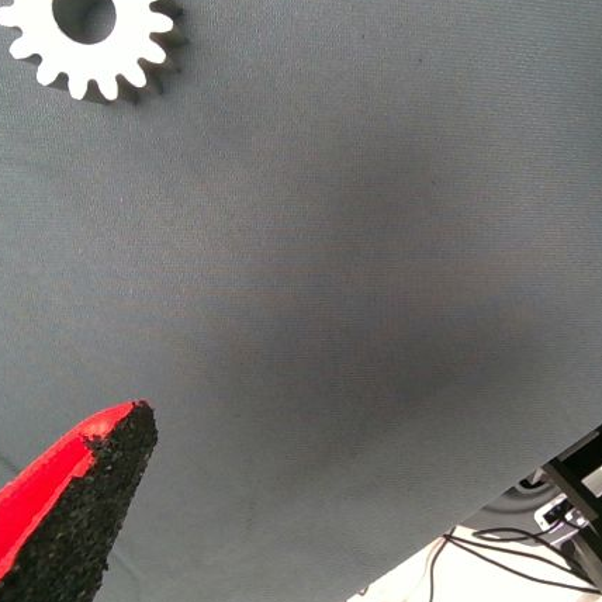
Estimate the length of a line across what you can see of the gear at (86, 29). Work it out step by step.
Actual span ≈ 3.6 cm
Edge pixels: (18, 29), (173, 29)
Span in pixels = 173 - 18 = 155 px
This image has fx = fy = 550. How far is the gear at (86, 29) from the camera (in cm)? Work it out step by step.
Depth = focal length · actual span / span in pixels = 550 · 3.6 / 155 = 12.8 cm
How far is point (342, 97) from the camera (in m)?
0.17
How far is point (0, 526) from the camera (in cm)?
6.3
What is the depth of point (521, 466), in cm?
22.6
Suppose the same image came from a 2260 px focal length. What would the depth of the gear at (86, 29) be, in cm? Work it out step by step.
Depth = focal length · actual span / span in pixels = 2260 · 3.6 / 155 = 52.5 cm
